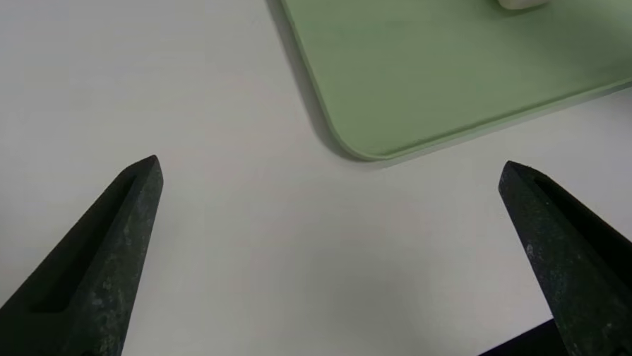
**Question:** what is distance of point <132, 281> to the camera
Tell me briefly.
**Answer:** The distance from the camera to point <132, 281> is 9.8 cm.

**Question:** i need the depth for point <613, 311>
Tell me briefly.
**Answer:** Along the camera's viewing axis, point <613, 311> is 8.1 cm out.

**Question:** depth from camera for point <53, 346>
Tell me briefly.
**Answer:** From where the picture was taken, point <53, 346> is about 6.6 cm away.

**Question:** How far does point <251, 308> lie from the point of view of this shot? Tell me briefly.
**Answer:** From the lens, point <251, 308> is about 27.2 cm away.

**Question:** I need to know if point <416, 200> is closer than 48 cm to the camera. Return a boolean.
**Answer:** True

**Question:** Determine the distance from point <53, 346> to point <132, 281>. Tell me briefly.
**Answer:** Going straight from point <53, 346> to point <132, 281> covers 3.2 cm.

